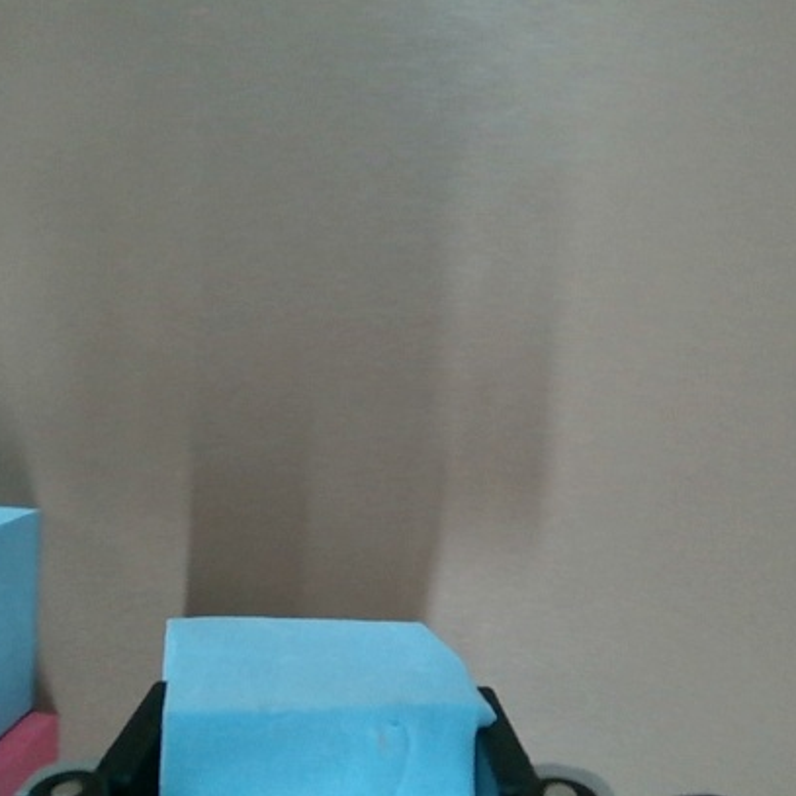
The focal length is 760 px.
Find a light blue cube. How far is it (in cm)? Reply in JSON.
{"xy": [308, 767], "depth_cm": 12.3}
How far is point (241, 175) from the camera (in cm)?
20.7
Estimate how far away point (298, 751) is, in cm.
12.3
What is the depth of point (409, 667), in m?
0.147
